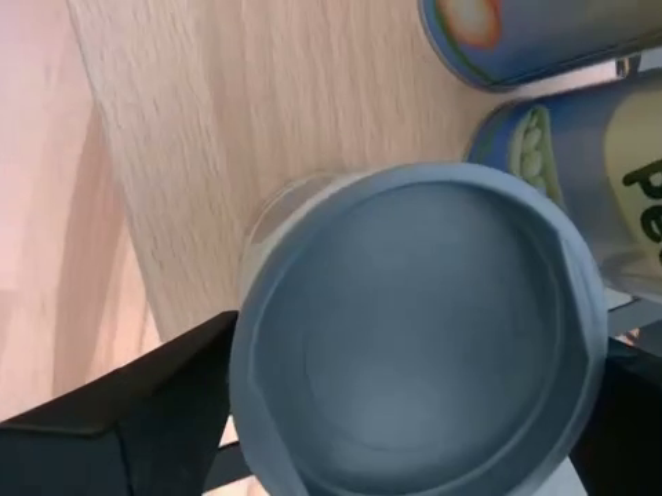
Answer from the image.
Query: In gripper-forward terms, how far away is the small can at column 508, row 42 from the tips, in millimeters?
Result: 56 millimeters.
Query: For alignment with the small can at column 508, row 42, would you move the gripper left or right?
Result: Right.
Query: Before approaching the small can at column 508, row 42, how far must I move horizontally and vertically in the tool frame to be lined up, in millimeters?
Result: Right by 40 millimeters, up by 69 millimeters.
